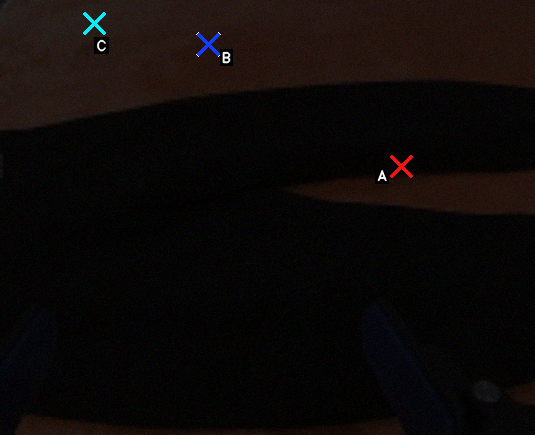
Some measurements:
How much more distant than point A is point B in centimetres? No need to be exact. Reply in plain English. Along the optical axis, point B is offset behind point A by 16 cm.
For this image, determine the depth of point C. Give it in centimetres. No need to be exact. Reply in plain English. Seen from the camera, point C lies at a depth of 63 cm.
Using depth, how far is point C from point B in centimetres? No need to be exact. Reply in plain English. In the real scene, point C and point B are separated by 26 cm, point to point.
